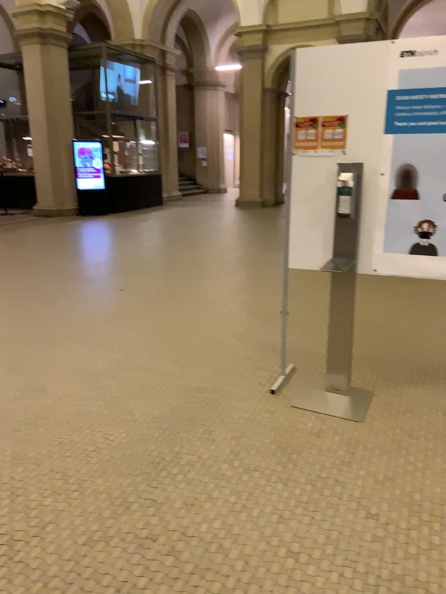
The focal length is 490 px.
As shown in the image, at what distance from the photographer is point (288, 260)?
9.60 ft

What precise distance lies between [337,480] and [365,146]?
66.4 inches

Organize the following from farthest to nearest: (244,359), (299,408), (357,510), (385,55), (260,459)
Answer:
(244,359)
(299,408)
(385,55)
(260,459)
(357,510)

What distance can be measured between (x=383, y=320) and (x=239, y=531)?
2.83 meters

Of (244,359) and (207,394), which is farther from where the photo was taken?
(244,359)

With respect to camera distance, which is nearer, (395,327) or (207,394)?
(207,394)

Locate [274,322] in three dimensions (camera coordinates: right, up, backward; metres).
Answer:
(0.44, -0.27, -4.20)

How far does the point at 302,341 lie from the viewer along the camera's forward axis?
380 cm

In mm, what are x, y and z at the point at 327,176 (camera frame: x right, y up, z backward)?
(590, 639, -2756)

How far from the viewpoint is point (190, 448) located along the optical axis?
242 centimetres

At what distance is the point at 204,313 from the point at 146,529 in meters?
2.66

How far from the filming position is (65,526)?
1.90 m

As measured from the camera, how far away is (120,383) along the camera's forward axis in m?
3.12

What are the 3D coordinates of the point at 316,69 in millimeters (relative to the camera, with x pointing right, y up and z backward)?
(508, 1195, -2666)

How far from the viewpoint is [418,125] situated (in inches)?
98.7

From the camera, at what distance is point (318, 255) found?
286 cm

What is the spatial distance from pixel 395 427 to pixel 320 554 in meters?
1.02

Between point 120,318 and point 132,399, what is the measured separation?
1.52 m

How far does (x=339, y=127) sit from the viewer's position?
8.75ft

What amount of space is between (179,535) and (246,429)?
2.68 feet

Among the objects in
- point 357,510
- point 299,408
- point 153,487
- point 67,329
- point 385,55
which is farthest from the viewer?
point 67,329

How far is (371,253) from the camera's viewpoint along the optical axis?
275 centimetres

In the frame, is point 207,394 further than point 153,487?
Yes
